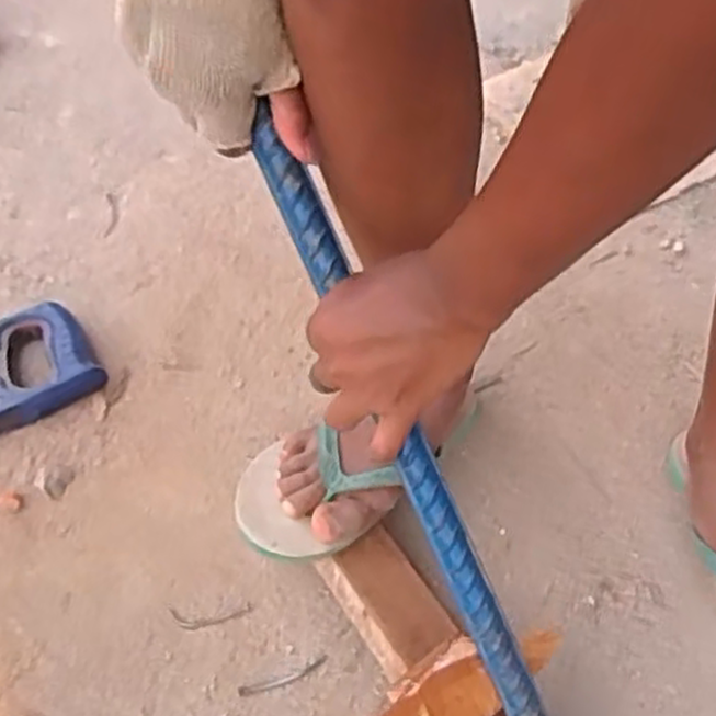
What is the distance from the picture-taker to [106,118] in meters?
1.214

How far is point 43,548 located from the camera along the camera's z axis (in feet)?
2.526

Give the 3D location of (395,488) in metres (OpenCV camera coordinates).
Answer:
(0.033, 0.109, 0.689)

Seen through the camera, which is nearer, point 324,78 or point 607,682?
point 324,78

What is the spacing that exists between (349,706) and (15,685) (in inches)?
10.18

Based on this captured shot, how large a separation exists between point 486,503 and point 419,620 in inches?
6.13

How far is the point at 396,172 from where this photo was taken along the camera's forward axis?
556 mm

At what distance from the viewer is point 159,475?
0.817m

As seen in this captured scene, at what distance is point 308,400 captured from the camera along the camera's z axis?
867 mm

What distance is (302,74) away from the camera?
0.534 meters

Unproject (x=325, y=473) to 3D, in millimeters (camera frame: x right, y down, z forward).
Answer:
(-24, 97, 704)

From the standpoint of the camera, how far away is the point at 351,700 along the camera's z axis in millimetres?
638

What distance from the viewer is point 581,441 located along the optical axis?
80.0cm

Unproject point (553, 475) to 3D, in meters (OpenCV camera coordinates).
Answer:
(0.185, 0.112, 0.776)

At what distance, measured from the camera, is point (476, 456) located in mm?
791

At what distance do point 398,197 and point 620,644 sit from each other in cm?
38.8

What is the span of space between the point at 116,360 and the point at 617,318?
0.523m

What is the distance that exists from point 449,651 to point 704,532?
25.2 cm

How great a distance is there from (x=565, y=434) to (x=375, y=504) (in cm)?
22.8
